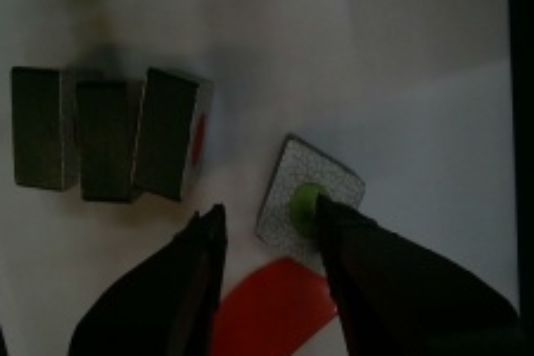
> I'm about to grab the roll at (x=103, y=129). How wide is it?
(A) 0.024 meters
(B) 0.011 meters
A
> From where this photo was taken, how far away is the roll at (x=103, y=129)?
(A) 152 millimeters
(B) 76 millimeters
A
